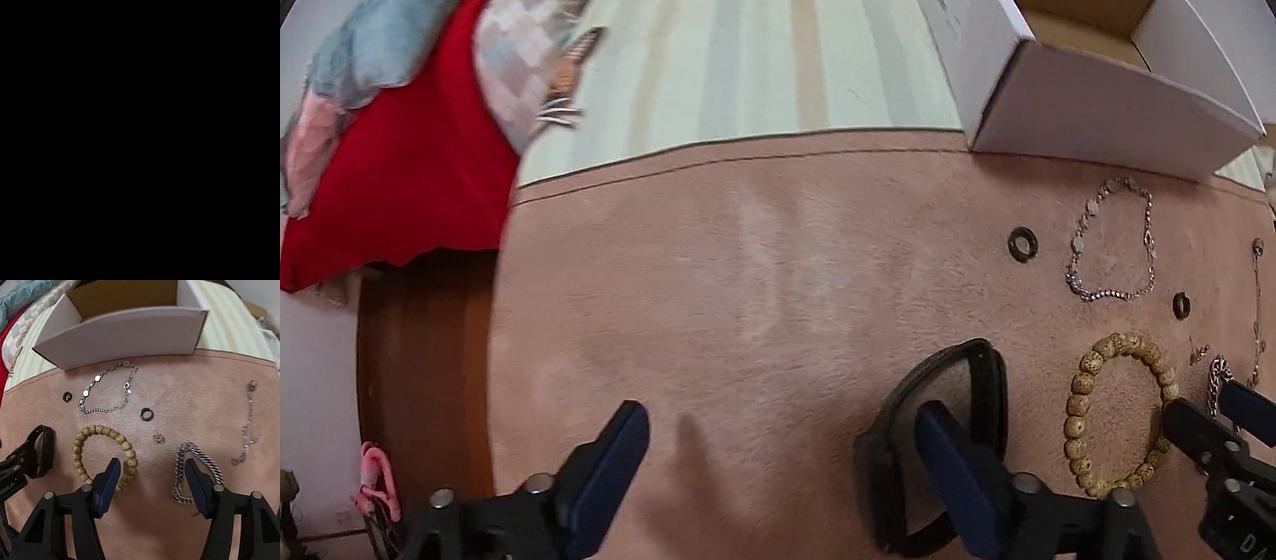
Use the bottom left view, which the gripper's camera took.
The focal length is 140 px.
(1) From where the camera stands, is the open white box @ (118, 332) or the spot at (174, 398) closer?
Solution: open white box @ (118, 332)
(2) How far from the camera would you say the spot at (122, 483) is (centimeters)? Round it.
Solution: 14
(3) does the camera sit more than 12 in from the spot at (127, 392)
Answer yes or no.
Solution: no
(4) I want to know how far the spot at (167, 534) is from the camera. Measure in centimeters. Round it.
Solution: 12
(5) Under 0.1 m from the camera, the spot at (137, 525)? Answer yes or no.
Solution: no
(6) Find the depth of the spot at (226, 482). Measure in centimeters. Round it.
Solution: 12
